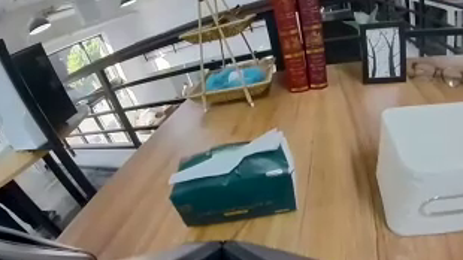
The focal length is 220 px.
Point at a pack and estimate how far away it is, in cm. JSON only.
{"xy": [233, 180], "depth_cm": 26.7}
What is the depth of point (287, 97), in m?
0.588
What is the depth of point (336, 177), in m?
0.321
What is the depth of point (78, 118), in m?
1.171
